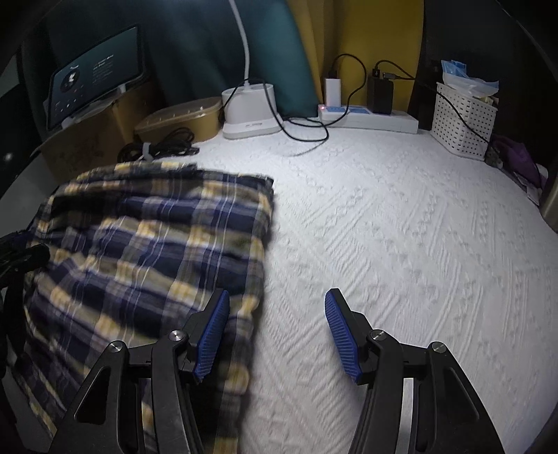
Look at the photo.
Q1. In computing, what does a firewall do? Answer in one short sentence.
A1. A firewall monitors network traffic and blocks connections that break its security rules.

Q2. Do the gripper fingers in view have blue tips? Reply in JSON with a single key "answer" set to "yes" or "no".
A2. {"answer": "yes"}

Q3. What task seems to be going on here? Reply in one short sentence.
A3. A robot seems to be handling or folding a piece of cloth on a table.

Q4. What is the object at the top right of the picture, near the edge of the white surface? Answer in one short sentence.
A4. It is a small white woven-look basket with some items in it.

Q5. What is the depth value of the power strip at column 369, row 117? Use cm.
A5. 30.3

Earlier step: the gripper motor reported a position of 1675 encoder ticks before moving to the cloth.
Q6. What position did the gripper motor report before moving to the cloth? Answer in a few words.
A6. 1675 encoder ticks

